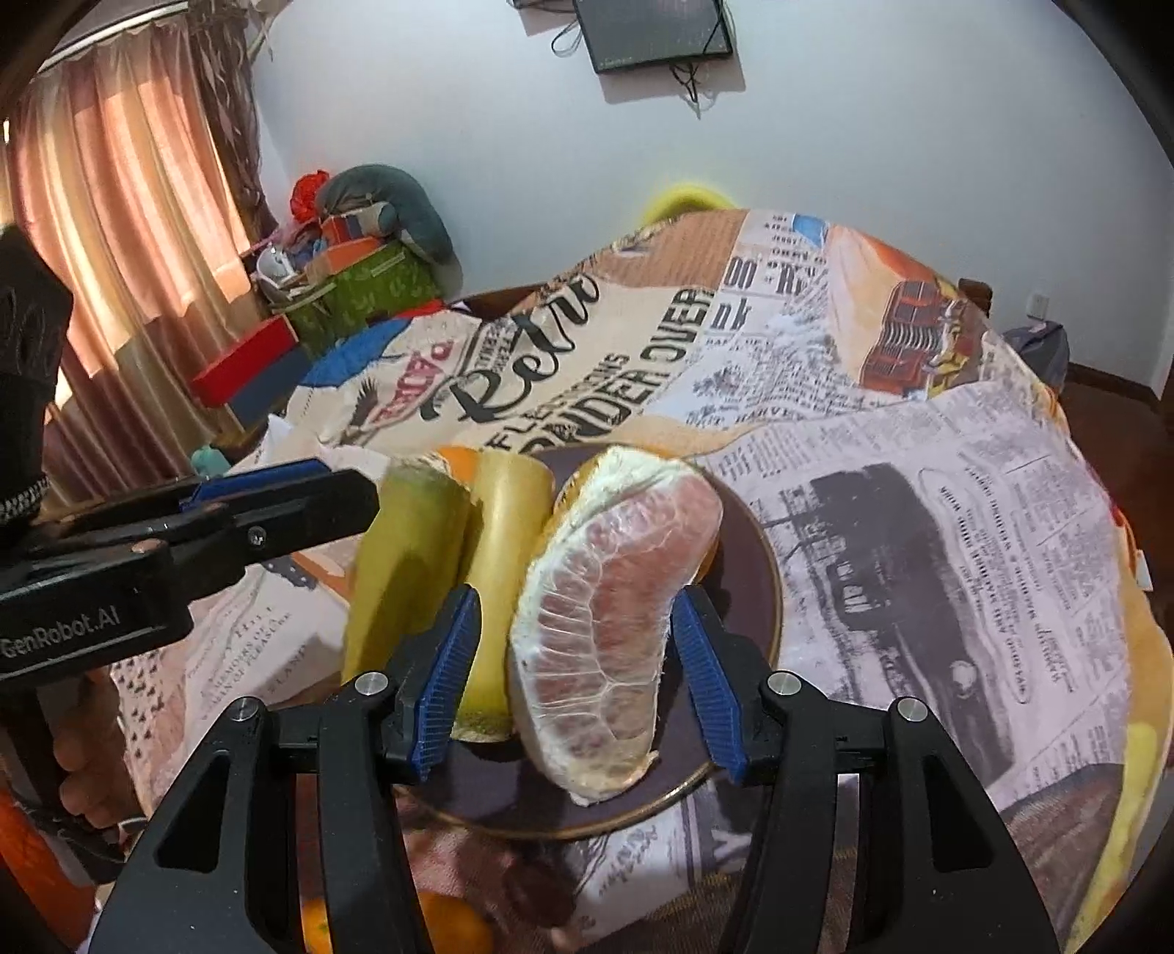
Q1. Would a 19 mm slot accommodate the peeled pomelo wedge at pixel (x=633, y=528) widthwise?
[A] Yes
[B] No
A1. [B] No

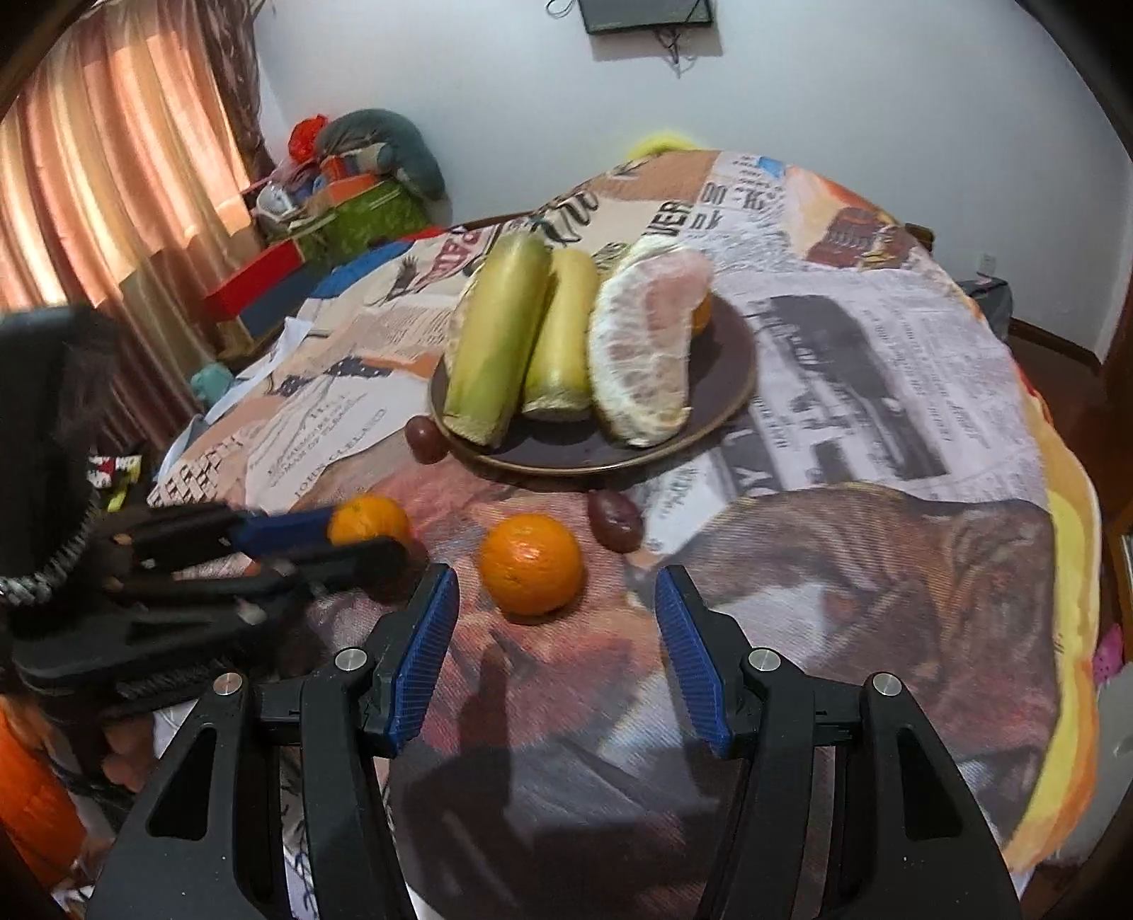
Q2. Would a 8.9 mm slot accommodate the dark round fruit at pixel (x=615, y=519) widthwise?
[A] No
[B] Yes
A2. [A] No

